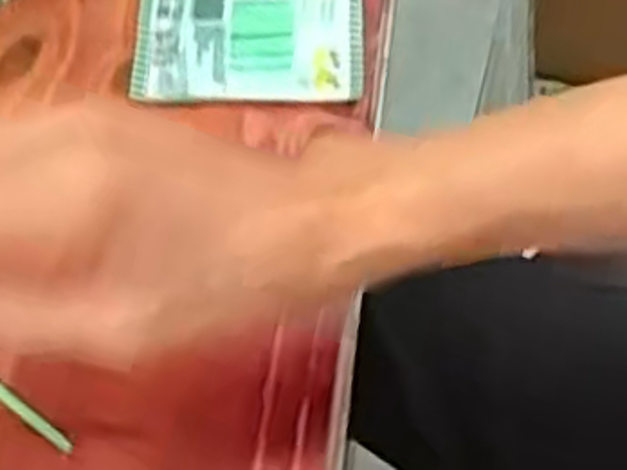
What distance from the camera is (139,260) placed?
31.6cm

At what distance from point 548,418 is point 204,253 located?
284 mm

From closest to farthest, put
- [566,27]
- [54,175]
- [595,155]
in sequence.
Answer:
[54,175] → [595,155] → [566,27]

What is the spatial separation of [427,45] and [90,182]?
0.952m

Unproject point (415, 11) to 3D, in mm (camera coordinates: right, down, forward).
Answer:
(117, -255, 1211)

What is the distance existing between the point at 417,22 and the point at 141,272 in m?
0.945

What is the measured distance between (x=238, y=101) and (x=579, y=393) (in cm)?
22.7

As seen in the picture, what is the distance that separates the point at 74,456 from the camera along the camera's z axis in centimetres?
41.6

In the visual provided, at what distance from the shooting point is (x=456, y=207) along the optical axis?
0.334 metres

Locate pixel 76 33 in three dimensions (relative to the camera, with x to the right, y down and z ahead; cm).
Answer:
(-11.1, -9.5, 50.6)

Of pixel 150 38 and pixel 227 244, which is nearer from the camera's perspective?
pixel 227 244

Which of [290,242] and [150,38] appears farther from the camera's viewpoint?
[150,38]

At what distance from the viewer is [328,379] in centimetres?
43.1

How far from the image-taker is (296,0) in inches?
19.70

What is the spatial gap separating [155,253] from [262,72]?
0.187 m

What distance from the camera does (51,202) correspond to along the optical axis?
0.304 meters

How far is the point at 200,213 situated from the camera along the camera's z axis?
31.6cm

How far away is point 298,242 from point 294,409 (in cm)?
11.7

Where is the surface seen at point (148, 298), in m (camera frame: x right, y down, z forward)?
(-0.049, 0.019, 0.320)

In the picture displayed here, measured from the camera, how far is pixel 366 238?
1.092ft

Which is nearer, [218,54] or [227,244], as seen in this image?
[227,244]

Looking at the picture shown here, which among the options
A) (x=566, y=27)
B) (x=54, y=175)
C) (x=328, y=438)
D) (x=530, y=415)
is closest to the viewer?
(x=54, y=175)

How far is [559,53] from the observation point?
969 millimetres
